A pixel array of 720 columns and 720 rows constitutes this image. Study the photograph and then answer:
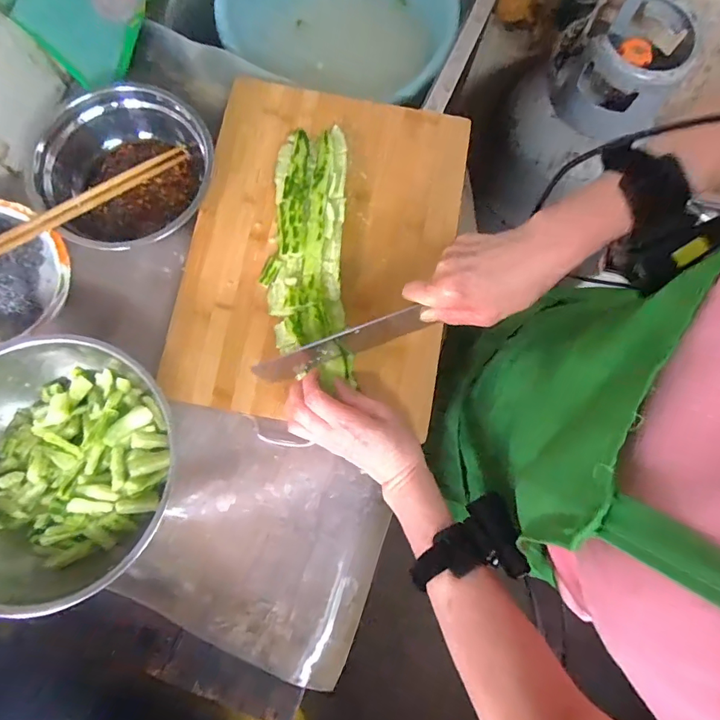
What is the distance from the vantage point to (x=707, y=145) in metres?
0.274

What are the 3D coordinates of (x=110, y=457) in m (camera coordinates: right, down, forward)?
(-0.228, 0.089, 0.401)

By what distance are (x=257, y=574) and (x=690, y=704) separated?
1.171 feet

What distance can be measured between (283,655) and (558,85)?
971 mm

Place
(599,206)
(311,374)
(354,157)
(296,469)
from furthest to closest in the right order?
1. (354,157)
2. (296,469)
3. (311,374)
4. (599,206)

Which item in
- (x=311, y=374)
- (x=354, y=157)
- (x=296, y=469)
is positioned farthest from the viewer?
(x=354, y=157)

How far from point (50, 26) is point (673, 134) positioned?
55.8 centimetres

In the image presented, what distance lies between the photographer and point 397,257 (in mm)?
475

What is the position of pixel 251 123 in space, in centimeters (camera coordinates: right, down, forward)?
(-12.3, -26.6, 49.5)

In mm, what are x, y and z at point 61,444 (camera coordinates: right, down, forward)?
(-270, 76, 397)

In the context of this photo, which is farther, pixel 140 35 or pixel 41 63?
pixel 140 35

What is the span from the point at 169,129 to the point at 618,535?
54.2 cm

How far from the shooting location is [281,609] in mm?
423

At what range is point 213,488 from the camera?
17.23 inches

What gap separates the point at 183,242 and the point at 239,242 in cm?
8.4

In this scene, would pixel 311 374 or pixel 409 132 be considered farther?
pixel 409 132

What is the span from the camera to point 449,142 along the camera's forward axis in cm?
49.5

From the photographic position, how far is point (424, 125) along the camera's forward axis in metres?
0.499

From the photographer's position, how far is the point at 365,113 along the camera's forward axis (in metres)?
0.504

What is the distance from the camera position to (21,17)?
0.411m

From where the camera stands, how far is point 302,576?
429 millimetres

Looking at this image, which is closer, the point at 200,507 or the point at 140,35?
the point at 200,507

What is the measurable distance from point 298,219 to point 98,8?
31.8 centimetres
